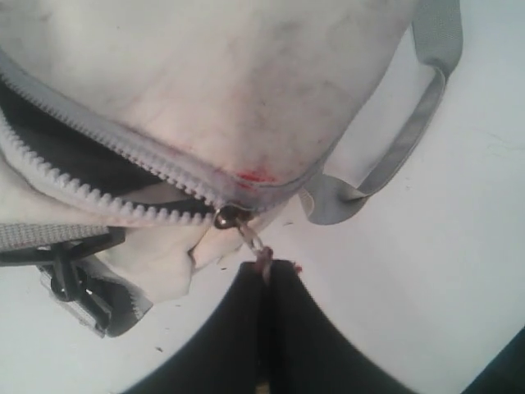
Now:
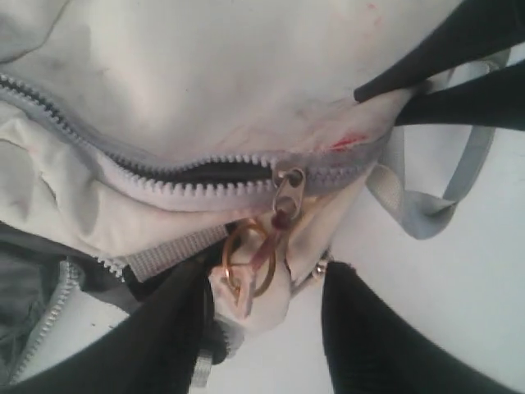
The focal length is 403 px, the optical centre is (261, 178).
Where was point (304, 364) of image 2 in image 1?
hidden
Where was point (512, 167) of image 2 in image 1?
[474, 140]
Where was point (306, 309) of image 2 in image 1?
hidden
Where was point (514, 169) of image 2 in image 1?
[476, 142]
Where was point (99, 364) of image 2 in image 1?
on the gripper
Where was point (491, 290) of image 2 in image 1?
[447, 255]
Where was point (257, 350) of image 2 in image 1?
hidden
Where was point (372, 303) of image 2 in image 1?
on the gripper
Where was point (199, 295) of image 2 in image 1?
on the gripper
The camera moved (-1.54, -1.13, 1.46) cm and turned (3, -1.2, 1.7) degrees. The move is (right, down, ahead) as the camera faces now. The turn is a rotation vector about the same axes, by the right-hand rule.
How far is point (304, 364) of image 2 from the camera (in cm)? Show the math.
Same point in image 1: hidden, so can't triangulate
Depth ≈ 29.0 cm
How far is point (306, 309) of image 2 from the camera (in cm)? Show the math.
Same point in image 1: hidden, so can't triangulate
Depth ≈ 29.3 cm
